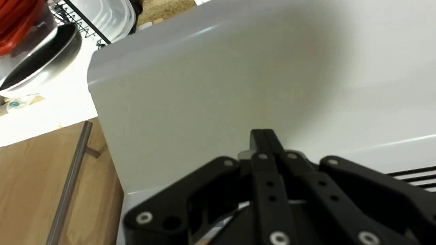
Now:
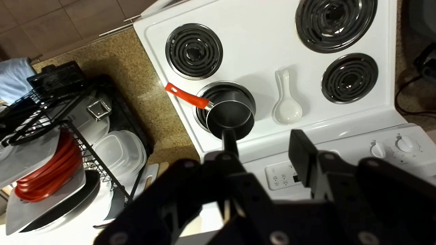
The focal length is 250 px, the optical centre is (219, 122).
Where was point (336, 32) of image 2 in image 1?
out of view
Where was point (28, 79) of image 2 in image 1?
out of view
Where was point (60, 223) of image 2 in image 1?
[44, 78]
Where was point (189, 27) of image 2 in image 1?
out of view
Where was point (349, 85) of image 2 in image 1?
out of view
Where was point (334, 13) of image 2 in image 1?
out of view
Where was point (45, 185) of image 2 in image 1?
[6, 34]
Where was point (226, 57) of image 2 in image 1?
out of view
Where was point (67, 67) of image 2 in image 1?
out of view
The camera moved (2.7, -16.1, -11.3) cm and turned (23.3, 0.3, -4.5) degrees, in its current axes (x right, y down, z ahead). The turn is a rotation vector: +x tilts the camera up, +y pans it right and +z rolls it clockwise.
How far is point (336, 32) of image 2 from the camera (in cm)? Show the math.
Match in image 1: out of view, so can't triangulate
Depth ≈ 76.0 cm
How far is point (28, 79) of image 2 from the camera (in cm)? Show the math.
Match in image 1: out of view, so can't triangulate
Depth ≈ 80.8 cm
